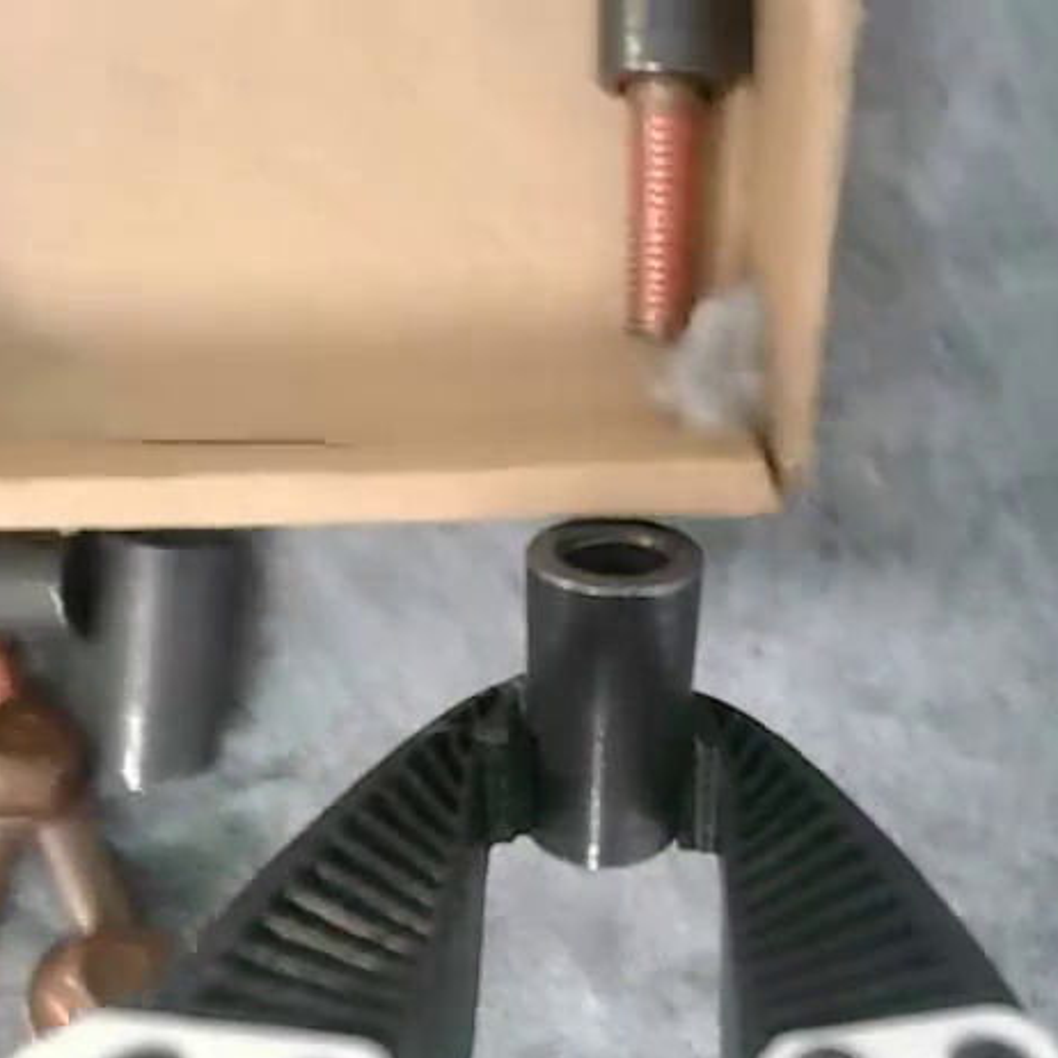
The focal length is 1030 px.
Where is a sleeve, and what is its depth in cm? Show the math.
Location: (605, 699)
Edges: (607, 867), (614, 521)
Apparent span = √((614 − 607)² + (867 − 521)²) = 346 px
Physical span ≈ 3.7 cm
Depth = focal length × physical span ÷ apparent span = 1030 × 3.7 ÷ 346 = 11.0 cm
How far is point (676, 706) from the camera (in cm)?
10.8
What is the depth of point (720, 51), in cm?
12.7
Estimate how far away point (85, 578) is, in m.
0.148
